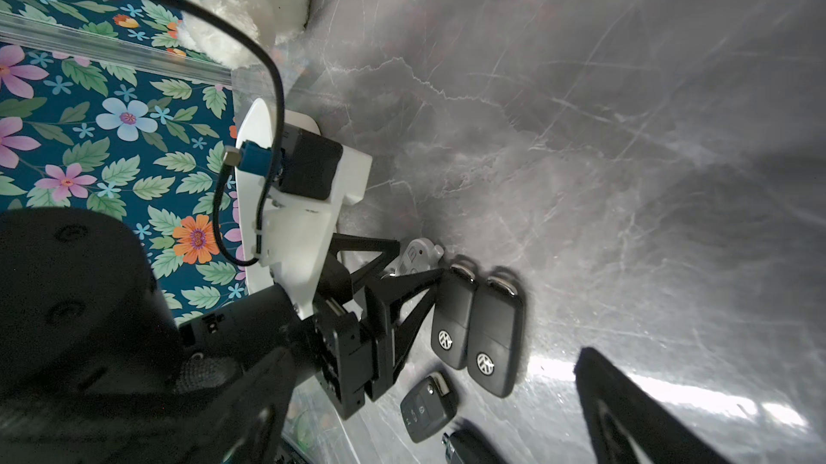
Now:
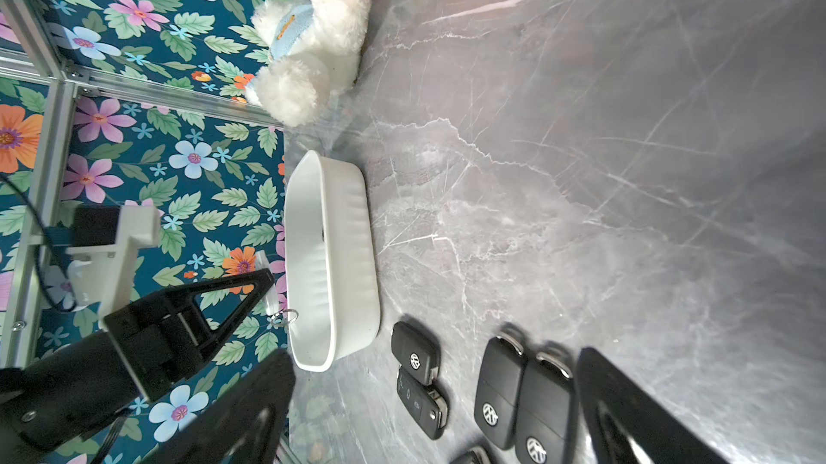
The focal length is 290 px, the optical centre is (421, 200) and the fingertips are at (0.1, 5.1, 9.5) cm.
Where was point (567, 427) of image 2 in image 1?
[512, 338]
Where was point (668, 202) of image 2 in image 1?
[604, 119]
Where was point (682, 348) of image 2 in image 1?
[611, 254]
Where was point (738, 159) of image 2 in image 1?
[666, 70]
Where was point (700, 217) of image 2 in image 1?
[631, 130]
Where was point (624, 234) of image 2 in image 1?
[565, 155]
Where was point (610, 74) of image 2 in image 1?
out of view
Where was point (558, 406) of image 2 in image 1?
[504, 320]
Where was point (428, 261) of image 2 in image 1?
[386, 207]
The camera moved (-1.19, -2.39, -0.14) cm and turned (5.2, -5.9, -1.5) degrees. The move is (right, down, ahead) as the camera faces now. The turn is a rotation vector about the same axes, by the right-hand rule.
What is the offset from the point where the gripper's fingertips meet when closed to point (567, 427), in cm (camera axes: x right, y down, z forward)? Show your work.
Same point in image 1: (512, 338)
Lens distortion: small, but non-square pixels can throw off triangulation
Depth by eye ≈ 16.5 cm
Right of the camera ≈ 8.2 cm
Down from the camera ≈ 12.1 cm
From the fingertips = (right, down, depth) − fingertips = (8.2, 12.1, 16.5) − (0.1, 5.1, 9.5) = (8.1, 7.0, 7.0) cm
Between the fingers? no
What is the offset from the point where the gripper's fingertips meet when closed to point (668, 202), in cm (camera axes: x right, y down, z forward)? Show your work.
Same point in image 1: (604, 119)
Lens distortion: small, but non-square pixels can throw off triangulation
Depth by eye ≈ 14.4 cm
Right of the camera = (x − centre x) × depth / focal length = (668 − 421) × 14.4 / 290 = 12.3 cm
Down from the camera = (y − centre y) × depth / focal length = (202 − 200) × 14.4 / 290 = 0.1 cm
From the fingertips = (right, down, depth) − fingertips = (12.3, 0.1, 14.4) − (0.1, 5.1, 9.5) = (12.2, -5.0, 4.9) cm
Between the fingers? no
